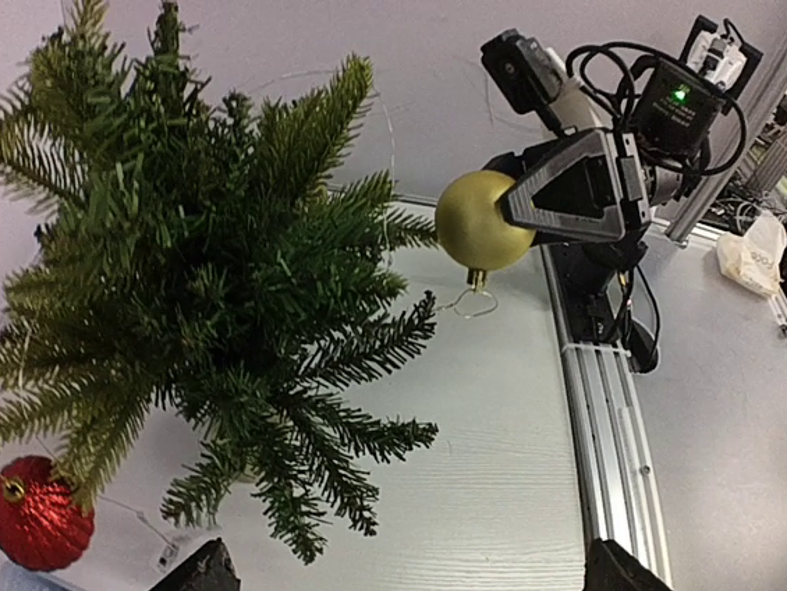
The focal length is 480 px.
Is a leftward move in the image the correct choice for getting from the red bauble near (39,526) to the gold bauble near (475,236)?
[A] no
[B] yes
A
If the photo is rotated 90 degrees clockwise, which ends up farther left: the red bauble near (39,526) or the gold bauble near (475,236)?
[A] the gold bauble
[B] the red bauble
B
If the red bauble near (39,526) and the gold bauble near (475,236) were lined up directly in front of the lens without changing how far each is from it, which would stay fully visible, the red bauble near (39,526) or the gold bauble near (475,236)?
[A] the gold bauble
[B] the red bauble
B
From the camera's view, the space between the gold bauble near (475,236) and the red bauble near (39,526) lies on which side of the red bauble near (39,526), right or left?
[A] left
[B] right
B
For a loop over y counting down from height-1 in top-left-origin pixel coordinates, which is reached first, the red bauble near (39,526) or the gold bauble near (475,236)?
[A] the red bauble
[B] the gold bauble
A
